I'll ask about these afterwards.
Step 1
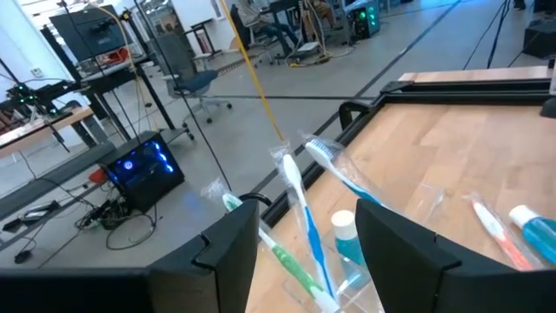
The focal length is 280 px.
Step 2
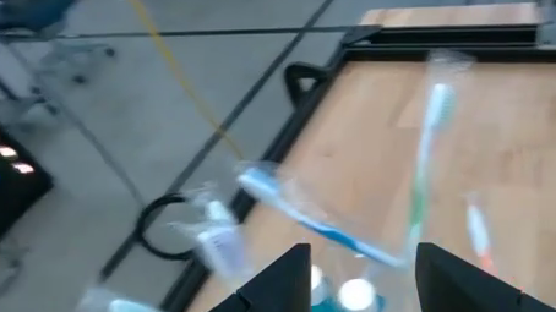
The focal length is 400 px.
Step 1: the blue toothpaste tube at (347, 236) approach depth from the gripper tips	13.0 centimeters
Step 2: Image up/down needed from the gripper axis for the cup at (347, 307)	down
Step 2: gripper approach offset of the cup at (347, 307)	11.5 centimeters
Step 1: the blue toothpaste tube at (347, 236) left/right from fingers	5.4 centimeters right
